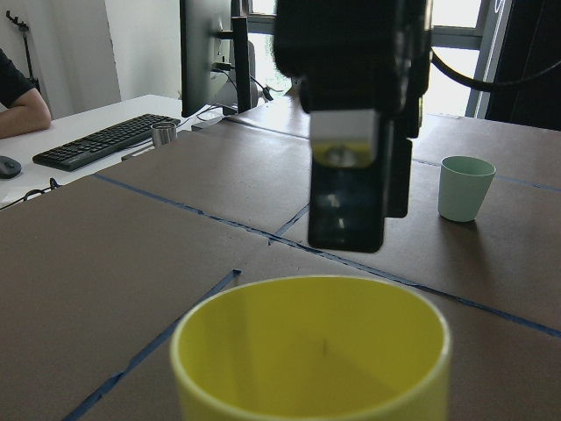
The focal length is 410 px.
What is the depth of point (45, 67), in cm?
223.5
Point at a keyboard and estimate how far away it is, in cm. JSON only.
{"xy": [101, 141], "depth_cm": 111.3}
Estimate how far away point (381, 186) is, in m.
0.141
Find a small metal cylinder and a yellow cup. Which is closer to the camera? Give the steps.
Small metal cylinder: pixel (164, 133), depth ≈ 92.7 cm
Yellow cup: pixel (308, 352), depth ≈ 13.4 cm
Comparison: 13.4 < 92.7
Answer: yellow cup
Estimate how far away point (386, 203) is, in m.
0.146
